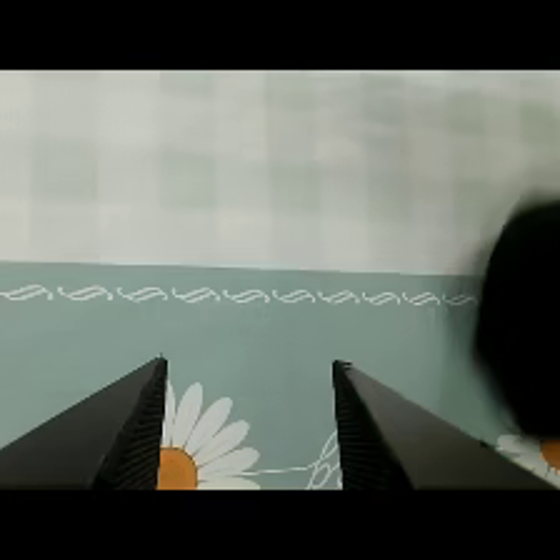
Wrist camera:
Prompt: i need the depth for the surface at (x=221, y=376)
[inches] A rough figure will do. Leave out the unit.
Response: 15

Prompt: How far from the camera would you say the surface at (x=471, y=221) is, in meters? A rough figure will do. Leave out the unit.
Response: 0.47

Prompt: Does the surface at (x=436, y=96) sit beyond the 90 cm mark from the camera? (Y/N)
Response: N

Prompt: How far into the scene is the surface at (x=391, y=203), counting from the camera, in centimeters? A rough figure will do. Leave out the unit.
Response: 45

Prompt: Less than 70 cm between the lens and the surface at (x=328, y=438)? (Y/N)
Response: Y

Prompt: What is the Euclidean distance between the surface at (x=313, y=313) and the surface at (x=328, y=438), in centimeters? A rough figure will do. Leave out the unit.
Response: 8

